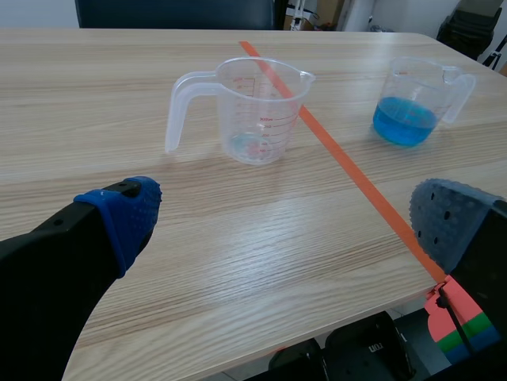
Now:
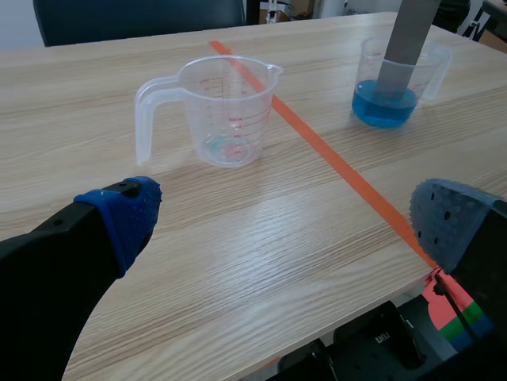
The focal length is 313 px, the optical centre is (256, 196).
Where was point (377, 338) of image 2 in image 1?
[370, 347]
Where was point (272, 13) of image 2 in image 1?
[297, 19]
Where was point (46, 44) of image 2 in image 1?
[81, 26]
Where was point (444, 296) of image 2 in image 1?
[445, 309]
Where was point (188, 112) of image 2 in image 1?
[222, 107]
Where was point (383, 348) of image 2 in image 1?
[376, 357]
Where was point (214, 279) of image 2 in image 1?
[230, 267]
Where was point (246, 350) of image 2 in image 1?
[257, 336]
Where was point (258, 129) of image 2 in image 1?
[284, 131]
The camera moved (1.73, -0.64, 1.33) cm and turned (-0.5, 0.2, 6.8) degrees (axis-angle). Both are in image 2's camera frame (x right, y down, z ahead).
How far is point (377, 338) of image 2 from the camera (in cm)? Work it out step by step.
In image 1: (370, 347)
Lens distortion: small
Corrected for the turn = (370, 347) rotated by (0.5, -0.2, -6.8) degrees = (385, 329)
Parallax in y = 329 - 338 = -9 px, too small to triangulate
Depth by eye ≈ 42.6 cm
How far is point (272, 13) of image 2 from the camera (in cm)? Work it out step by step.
In image 1: (297, 19)
Lens distortion: small
Corrected for the turn = (297, 19) rotated by (0.5, -0.2, -6.8) degrees = (275, 12)
Parallax in x = 275 - 272 = 3 px, too small to triangulate
Depth by eye ≈ 198.9 cm
